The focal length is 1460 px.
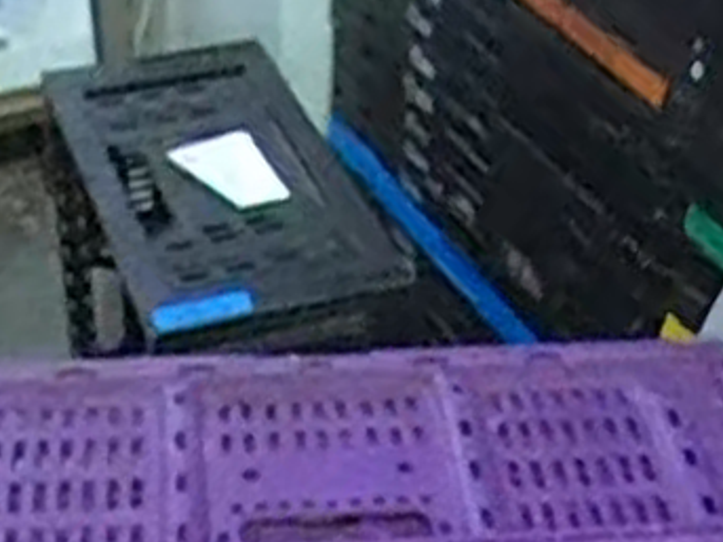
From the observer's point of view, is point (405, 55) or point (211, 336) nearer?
point (211, 336)

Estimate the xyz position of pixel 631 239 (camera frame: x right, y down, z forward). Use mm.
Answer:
(226, -26, 1219)

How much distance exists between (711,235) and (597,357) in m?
0.180

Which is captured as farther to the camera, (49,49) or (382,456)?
(49,49)

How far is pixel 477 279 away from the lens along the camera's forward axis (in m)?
1.480

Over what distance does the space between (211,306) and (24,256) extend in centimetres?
98.1

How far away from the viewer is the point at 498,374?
991mm

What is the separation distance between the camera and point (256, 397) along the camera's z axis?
96.5 cm

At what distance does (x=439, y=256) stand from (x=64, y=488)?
2.367 feet

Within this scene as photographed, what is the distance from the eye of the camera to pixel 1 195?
2003 mm

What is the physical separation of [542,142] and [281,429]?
0.476 m

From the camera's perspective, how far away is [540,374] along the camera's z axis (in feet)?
3.256

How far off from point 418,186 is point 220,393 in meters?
0.613

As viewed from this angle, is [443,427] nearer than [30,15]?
Yes

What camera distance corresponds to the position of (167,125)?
1.310m

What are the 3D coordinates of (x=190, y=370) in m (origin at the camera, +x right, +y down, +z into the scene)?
(-0.113, 0.066, 0.974)

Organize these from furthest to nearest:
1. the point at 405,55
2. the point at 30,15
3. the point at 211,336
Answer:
the point at 30,15, the point at 405,55, the point at 211,336

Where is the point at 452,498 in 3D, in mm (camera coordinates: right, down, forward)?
(56, 141, 911)

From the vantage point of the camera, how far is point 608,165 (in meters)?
1.227

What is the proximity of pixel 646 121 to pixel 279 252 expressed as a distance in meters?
0.313

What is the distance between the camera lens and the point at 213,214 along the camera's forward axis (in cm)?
119.6

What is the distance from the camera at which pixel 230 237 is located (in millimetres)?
1177

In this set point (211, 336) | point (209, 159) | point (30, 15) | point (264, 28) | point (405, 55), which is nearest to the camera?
point (211, 336)
